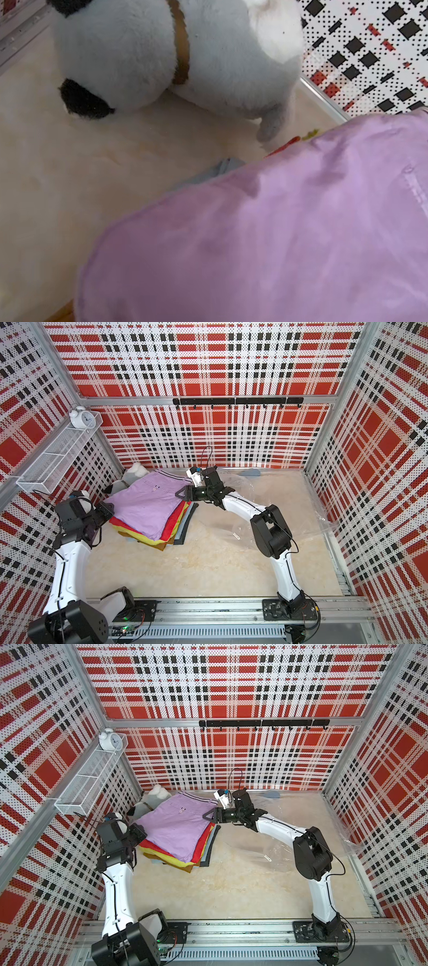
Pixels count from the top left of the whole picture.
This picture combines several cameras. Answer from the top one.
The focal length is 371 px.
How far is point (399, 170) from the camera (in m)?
0.222
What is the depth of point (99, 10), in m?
0.294
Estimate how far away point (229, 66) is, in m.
0.347
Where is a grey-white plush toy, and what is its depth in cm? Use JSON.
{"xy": [174, 44], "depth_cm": 32.7}
